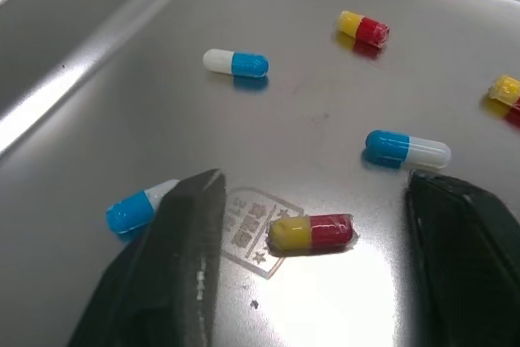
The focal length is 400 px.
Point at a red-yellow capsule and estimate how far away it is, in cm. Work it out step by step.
Location: (316, 232)
Edge pixels: (268, 235), (353, 230)
Span in the image = √((353 - 268)² + (235 - 230)²) = 85 px
True span ≈ 2.0 cm
Distance = focal length · true span / span in the image = 400 · 2.0 / 85 = 9.4 cm
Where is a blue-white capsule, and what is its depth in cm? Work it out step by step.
Location: (238, 64)
Edge pixels: (202, 59), (268, 68)
Span in the image = √((268 - 202)² + (68 - 59)²) = 67 px
True span ≈ 2.1 cm
Distance = focal length · true span / span in the image = 400 · 2.1 / 67 = 12.5 cm
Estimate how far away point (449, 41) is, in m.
0.14
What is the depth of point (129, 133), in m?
0.11
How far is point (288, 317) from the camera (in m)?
0.09
